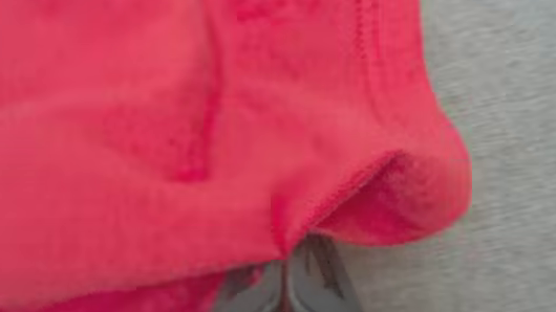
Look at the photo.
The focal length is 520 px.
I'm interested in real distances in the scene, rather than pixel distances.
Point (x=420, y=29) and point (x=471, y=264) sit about 0.072m from each other.
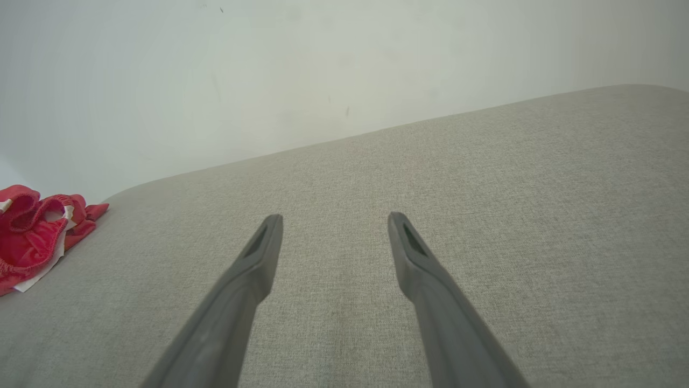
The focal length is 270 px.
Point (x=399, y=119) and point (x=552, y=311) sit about 0.514m from each other.
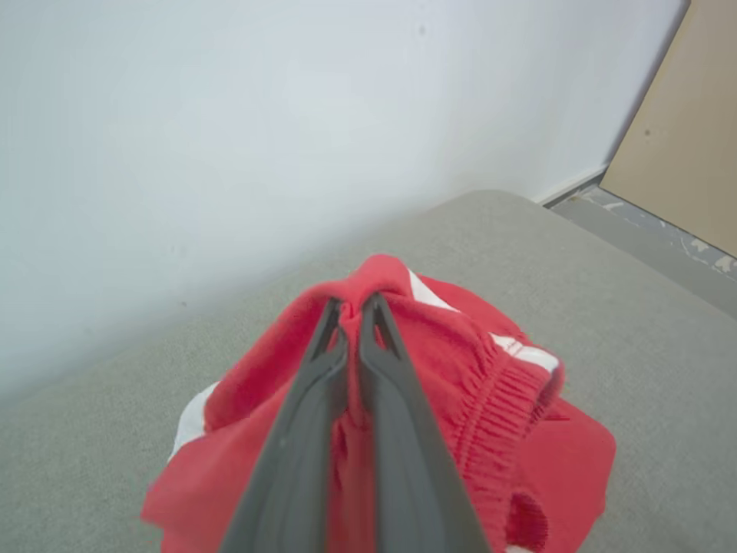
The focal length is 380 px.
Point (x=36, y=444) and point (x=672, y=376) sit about 0.582m from each other.
